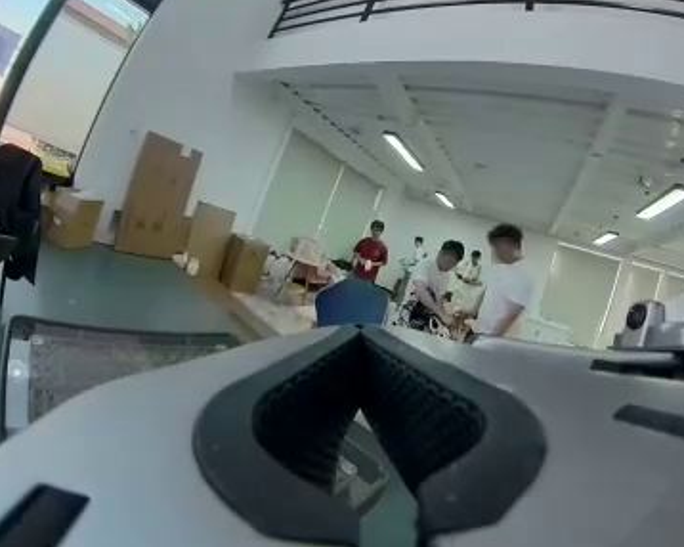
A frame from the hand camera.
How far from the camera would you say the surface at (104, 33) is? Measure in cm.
~183.5 cm.
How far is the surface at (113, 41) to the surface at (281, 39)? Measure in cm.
~191.6 cm.
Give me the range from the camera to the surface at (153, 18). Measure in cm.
~197.9 cm.
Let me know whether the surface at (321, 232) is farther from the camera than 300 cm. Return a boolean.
True
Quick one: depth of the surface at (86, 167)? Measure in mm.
~2299 mm.
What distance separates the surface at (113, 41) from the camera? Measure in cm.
~195.0 cm.
